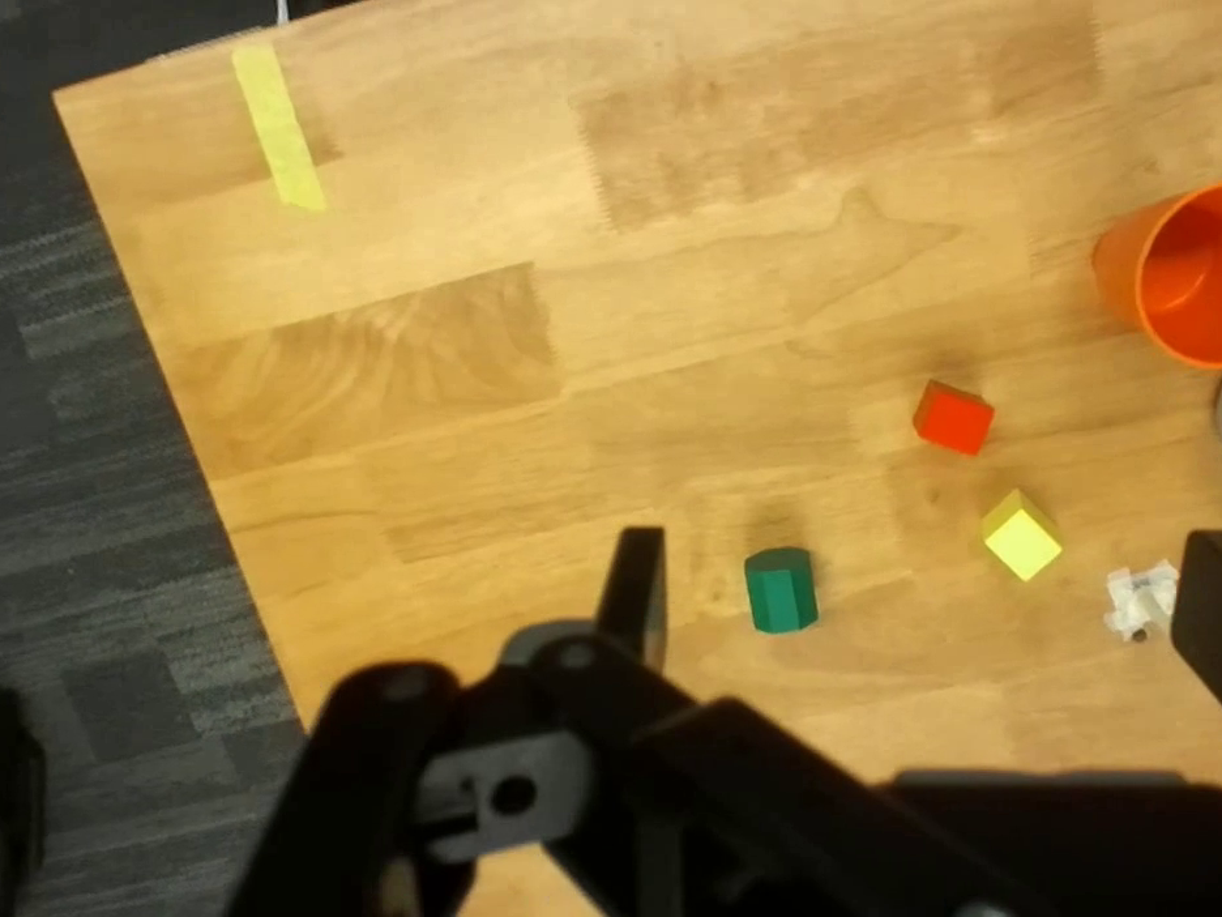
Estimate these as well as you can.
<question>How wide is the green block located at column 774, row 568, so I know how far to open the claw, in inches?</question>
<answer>1.4 inches wide.</answer>
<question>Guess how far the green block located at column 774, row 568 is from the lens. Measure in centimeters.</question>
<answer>I'd estimate 53.0 centimeters.</answer>
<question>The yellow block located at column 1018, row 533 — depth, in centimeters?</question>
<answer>I'd estimate 52.5 centimeters.</answer>
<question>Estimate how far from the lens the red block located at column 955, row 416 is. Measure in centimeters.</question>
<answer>Maybe 50.5 centimeters.</answer>
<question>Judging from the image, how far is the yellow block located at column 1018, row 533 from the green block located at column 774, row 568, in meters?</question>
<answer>About 0.135 meters.</answer>
